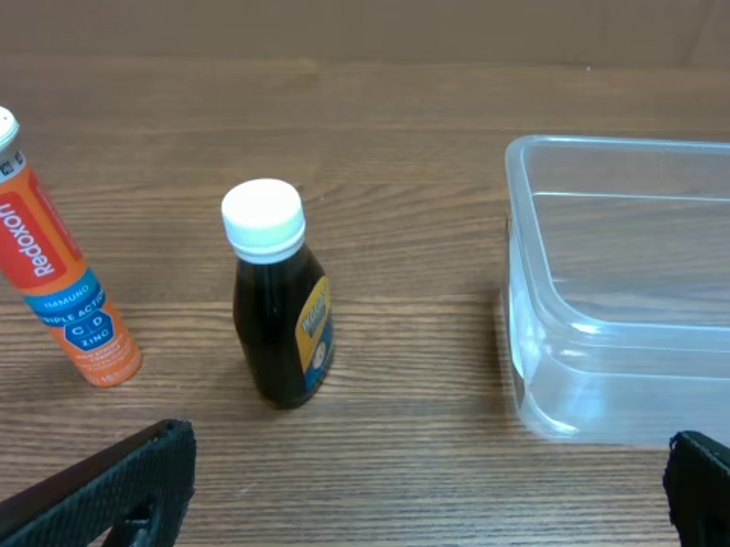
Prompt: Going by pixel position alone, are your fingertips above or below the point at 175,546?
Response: above

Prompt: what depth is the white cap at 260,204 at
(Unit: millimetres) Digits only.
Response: 185

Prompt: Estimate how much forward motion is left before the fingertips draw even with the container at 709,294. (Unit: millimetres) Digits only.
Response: 210

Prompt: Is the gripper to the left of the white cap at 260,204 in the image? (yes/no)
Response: no

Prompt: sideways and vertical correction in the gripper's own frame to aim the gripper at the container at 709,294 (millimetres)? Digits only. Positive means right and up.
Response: [183, -79]

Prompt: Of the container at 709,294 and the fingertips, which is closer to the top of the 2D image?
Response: the container at 709,294

